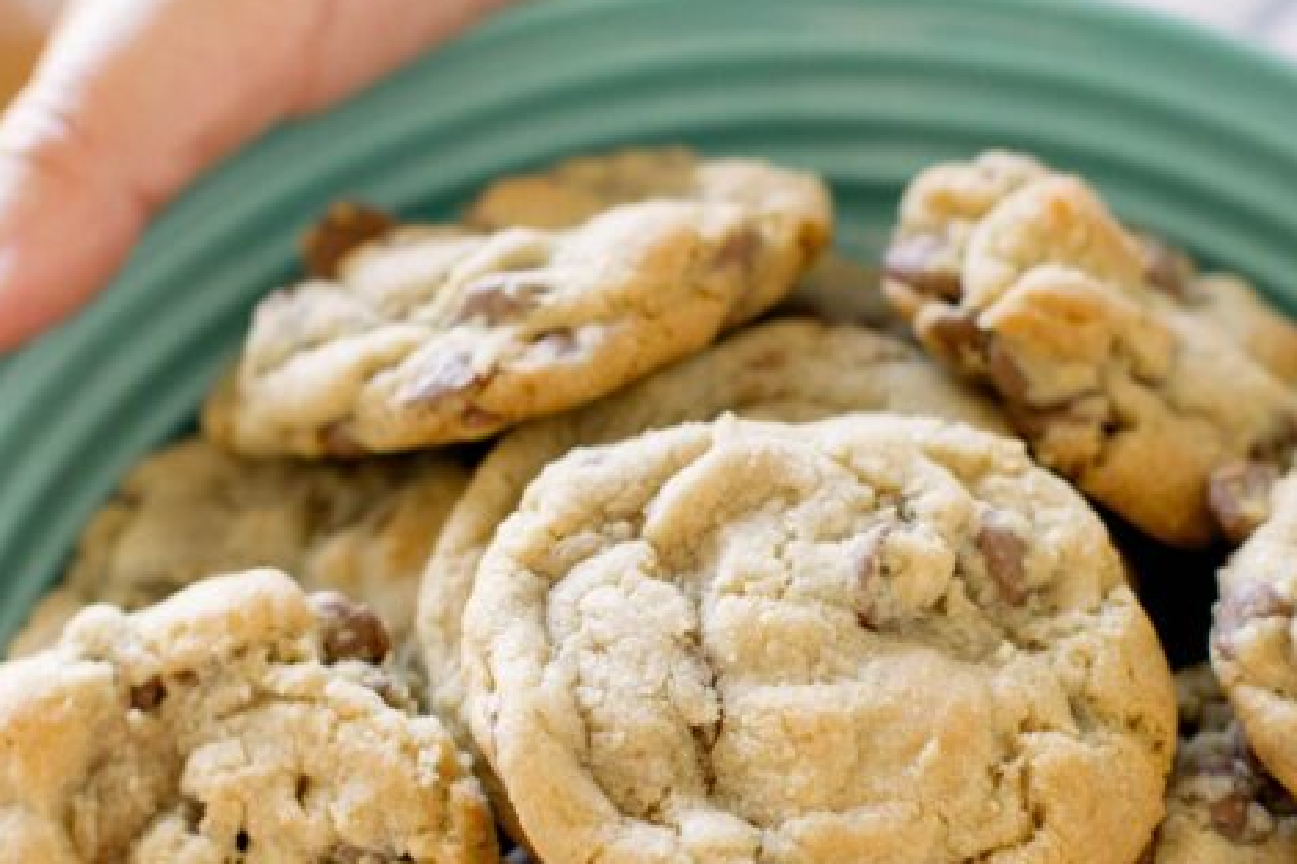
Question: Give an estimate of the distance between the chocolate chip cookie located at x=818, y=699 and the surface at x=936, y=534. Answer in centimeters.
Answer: That's roughly 2.6 centimetres.

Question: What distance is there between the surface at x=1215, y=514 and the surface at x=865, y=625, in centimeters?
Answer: Around 5.1 centimetres, point to point.

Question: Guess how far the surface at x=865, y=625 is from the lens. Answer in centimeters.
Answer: 37.7 centimetres from the camera.

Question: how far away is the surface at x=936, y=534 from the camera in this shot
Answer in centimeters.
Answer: Approximately 38.0 centimetres.

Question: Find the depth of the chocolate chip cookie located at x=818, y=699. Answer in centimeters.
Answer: Close to 36.8 centimetres.

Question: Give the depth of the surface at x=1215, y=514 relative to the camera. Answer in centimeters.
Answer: Somewhere near 40.1 centimetres.

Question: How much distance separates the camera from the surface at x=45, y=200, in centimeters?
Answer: About 42.5 centimetres from the camera.

